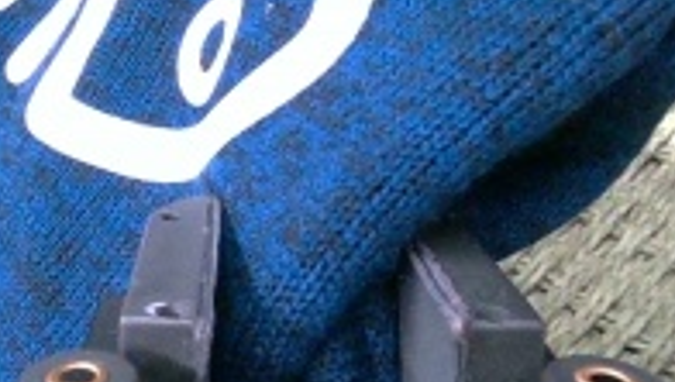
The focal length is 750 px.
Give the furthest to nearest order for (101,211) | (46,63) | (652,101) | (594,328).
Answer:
(594,328) > (46,63) > (101,211) > (652,101)

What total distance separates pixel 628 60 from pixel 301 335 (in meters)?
0.05

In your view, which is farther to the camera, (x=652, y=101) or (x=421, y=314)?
(x=652, y=101)

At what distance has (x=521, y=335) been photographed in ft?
0.25

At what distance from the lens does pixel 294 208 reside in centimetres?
9.1

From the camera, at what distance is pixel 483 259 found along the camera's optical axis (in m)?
0.09

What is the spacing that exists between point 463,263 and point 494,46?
0.084 ft

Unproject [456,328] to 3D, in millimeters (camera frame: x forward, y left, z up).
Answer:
(75, -11, -13)

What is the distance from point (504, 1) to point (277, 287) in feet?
0.14

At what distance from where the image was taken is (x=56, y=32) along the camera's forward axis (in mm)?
163

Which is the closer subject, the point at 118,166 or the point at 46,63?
the point at 118,166

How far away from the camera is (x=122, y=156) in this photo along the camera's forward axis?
133 millimetres

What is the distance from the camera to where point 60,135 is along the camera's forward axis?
148mm

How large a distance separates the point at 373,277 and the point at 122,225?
0.05 metres

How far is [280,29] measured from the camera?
0.12 metres

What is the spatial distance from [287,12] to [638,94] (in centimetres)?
5.2

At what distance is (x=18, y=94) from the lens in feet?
0.52

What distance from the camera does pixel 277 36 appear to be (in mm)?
118

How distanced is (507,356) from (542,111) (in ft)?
0.10

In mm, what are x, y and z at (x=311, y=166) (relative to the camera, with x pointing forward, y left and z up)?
(94, 4, 3)

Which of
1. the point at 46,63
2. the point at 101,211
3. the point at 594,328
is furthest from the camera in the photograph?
the point at 594,328

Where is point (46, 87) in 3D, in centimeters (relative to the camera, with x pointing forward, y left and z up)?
(15.7, 6.4, 2.3)
